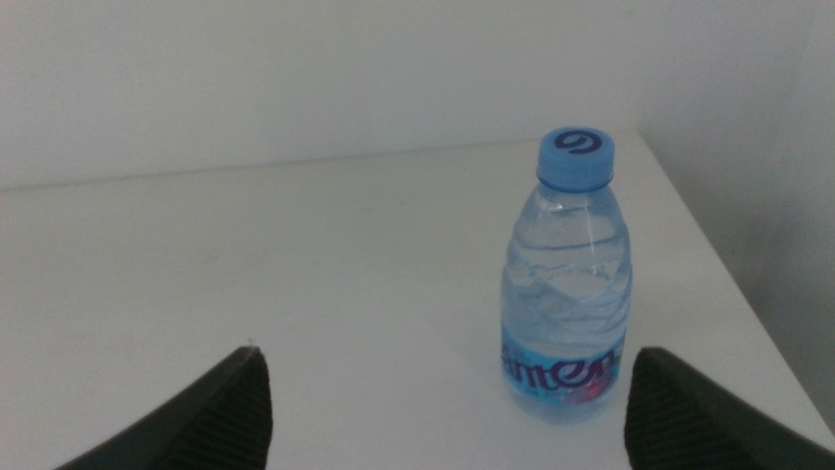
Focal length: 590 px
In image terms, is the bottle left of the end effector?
No
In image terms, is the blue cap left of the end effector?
No
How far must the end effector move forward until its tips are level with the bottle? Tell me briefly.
Roughly 15cm.
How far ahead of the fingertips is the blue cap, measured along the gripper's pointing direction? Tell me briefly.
Roughly 14cm.
